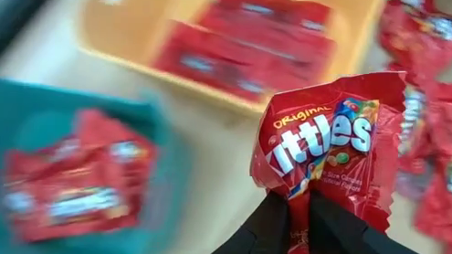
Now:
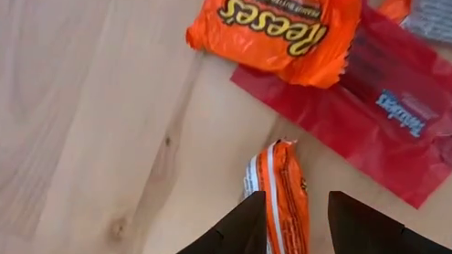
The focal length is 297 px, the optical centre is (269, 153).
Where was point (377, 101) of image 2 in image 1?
out of view
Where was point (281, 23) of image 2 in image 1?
out of view
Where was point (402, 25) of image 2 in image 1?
out of view
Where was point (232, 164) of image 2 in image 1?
out of view
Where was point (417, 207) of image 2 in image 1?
out of view
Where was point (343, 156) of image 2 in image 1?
out of view
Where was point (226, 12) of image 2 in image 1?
out of view
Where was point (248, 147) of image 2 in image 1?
out of view
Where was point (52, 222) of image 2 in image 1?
out of view
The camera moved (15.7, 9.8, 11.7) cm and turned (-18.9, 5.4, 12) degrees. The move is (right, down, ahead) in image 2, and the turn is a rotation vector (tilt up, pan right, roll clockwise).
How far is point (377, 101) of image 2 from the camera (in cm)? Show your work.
Match in image 1: out of view, so can't triangulate
Depth ≈ 13.3 cm
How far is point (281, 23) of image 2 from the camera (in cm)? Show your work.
Match in image 1: out of view, so can't triangulate
Depth ≈ 12.2 cm
